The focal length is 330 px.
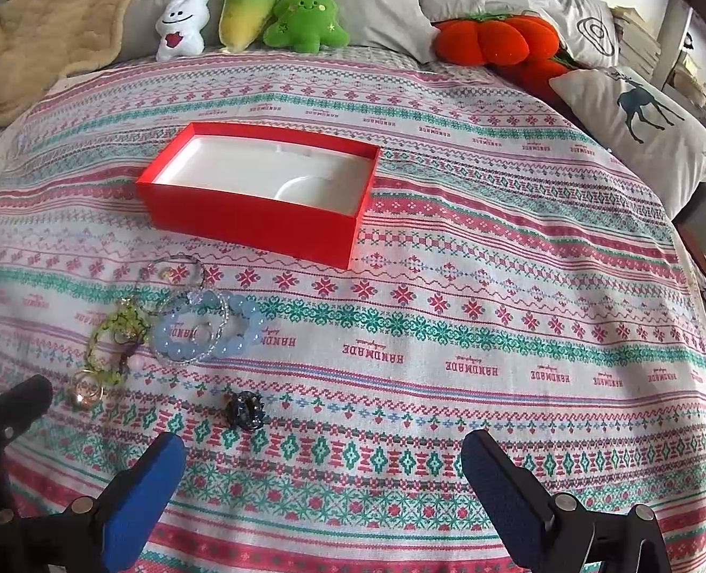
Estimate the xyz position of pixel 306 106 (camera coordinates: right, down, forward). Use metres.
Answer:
(-0.054, -0.239, 0.384)

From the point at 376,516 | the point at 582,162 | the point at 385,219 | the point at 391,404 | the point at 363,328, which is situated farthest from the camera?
the point at 582,162

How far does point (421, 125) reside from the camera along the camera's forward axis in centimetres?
39.0

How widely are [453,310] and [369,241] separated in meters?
0.089

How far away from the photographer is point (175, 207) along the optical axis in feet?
0.759

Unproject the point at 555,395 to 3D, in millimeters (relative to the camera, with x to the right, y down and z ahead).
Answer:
(158, 76, 209)

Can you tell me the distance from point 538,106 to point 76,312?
1.966 ft

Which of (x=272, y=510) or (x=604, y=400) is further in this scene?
(x=604, y=400)

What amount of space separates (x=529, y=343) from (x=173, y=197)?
300 millimetres

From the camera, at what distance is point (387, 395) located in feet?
0.655

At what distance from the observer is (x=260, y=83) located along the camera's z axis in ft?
1.282

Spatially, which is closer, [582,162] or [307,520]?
[307,520]

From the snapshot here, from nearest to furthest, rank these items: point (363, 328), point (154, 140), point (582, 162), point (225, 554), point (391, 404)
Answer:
point (225, 554) < point (391, 404) < point (363, 328) < point (154, 140) < point (582, 162)

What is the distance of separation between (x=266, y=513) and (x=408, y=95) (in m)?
0.491

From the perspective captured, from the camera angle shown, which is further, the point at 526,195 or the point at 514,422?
the point at 526,195

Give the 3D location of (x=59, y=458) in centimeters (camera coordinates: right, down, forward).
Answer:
(-19.1, 10.3, 12.7)

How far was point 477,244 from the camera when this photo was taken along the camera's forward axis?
0.933 feet

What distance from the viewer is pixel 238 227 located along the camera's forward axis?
23.9 cm

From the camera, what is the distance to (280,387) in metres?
0.191

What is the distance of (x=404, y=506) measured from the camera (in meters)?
0.154

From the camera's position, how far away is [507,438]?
0.191 m

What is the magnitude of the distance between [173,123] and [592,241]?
0.528 metres

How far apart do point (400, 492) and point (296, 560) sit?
2.80 inches
